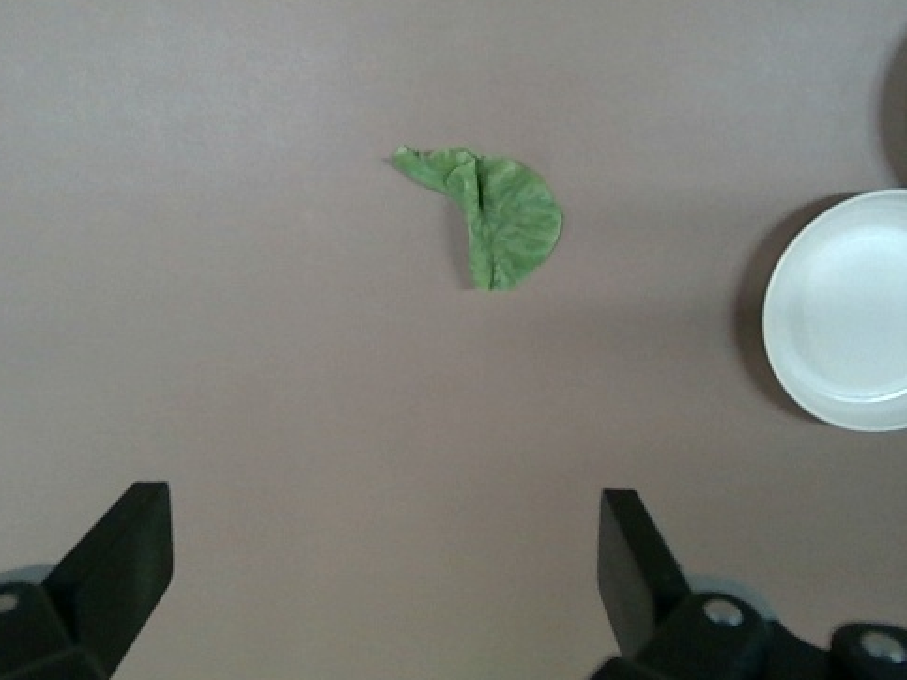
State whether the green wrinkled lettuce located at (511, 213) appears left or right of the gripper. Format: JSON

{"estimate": "right"}

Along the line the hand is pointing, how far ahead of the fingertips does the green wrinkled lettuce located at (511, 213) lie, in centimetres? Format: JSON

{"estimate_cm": 42.9}

